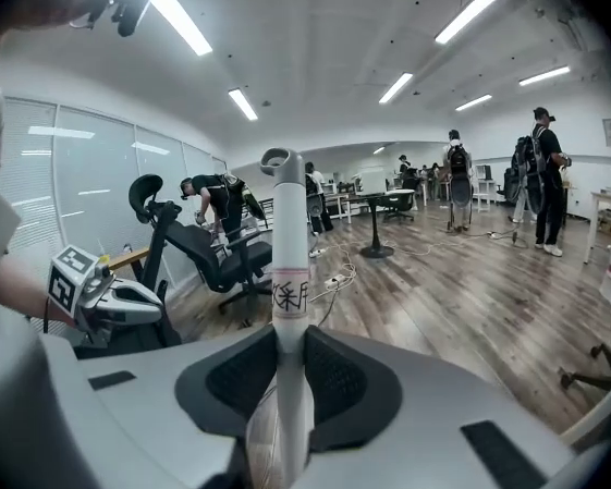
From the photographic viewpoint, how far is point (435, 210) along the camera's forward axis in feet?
13.06

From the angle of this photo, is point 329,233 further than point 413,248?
Yes

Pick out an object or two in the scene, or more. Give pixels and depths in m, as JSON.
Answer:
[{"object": "printed label", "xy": [290, 294], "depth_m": 0.096}, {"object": "handle", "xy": [290, 234], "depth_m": 0.098}]

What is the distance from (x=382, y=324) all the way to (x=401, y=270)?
75.6 centimetres

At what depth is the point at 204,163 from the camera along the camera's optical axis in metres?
3.12

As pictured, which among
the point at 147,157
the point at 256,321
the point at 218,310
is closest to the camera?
the point at 256,321

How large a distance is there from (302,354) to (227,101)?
481.2 cm

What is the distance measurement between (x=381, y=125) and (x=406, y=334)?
572.5 centimetres

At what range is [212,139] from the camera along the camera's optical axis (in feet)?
11.78

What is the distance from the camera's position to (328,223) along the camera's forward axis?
11.704 ft

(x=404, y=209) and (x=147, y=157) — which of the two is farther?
(x=404, y=209)

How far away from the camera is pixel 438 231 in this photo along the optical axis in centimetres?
237.4

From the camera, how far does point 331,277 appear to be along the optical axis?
1.64 metres

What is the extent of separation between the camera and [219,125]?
360.5 centimetres

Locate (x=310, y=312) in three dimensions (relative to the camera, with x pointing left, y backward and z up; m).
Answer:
(-0.044, -1.161, -0.495)

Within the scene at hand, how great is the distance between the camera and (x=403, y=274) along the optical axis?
1.41 metres

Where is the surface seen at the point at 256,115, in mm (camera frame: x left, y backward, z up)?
(1075, -3155, 2979)

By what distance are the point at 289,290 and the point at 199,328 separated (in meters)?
1.50
